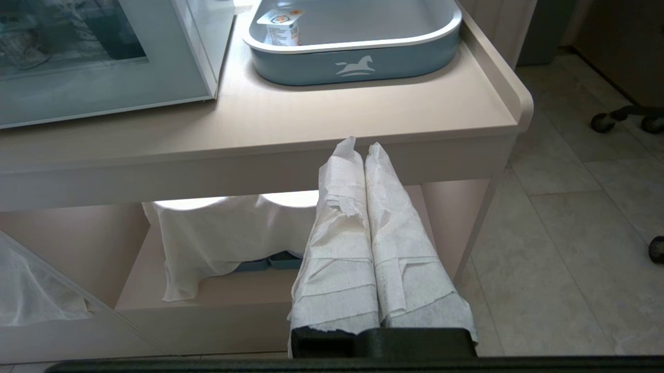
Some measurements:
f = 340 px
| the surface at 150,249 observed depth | 93 centimetres. |
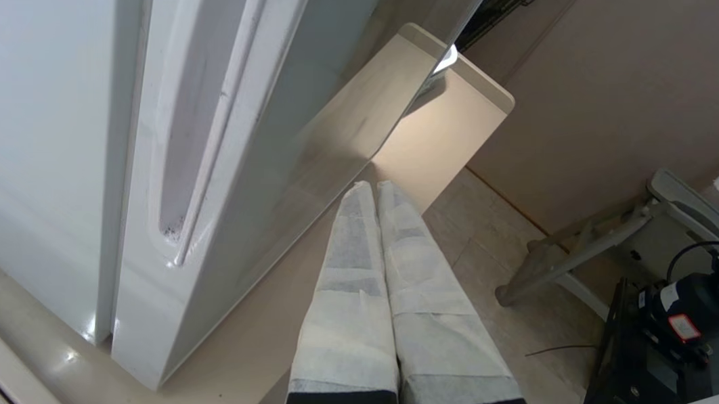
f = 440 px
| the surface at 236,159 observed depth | 14 centimetres. |
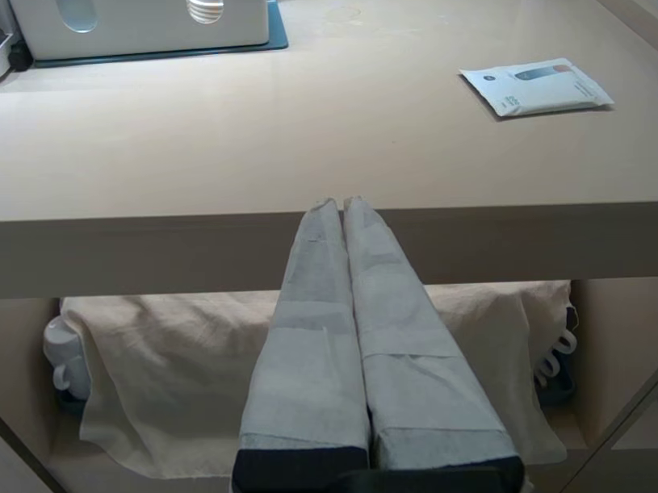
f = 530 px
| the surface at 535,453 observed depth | 79 centimetres. |
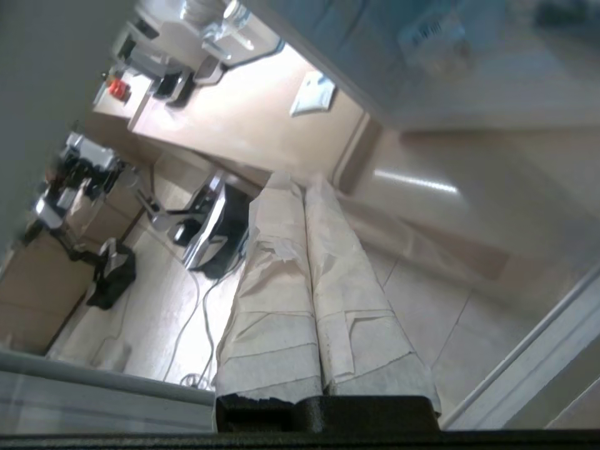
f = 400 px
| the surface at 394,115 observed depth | 54 centimetres. |
